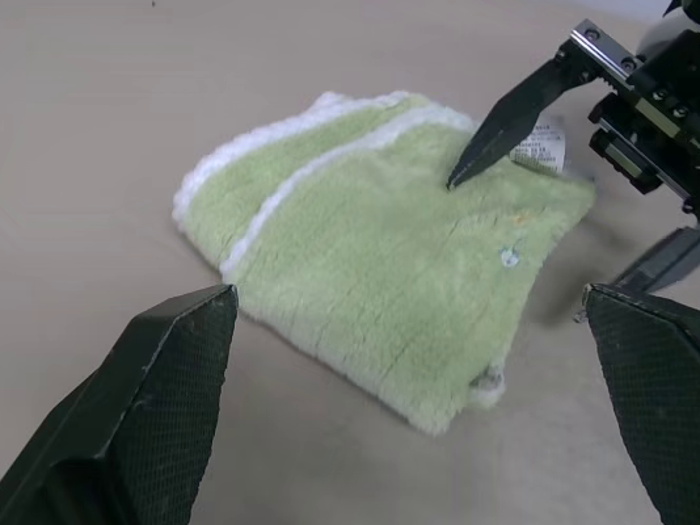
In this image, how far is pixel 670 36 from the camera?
0.597 feet

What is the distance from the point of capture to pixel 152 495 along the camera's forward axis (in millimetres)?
65

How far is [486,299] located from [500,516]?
0.068m

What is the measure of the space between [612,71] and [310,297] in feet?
0.450

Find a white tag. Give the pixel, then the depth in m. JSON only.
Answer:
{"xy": [544, 145], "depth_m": 0.226}

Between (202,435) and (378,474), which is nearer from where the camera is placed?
(202,435)

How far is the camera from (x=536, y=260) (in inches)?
7.53

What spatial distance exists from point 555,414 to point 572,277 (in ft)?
0.230

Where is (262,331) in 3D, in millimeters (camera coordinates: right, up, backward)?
(-29, -23, -175)

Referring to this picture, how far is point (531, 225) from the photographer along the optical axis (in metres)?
0.200

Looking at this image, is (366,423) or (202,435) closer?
(202,435)

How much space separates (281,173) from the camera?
20.4 centimetres

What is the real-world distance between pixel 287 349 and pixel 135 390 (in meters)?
0.108

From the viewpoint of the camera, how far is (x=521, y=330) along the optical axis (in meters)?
0.190

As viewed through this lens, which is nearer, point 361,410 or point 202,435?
point 202,435

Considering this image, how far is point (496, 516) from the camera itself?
0.478 ft

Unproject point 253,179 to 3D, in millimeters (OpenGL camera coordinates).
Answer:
(-37, 32, -202)

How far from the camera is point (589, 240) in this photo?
23.4cm
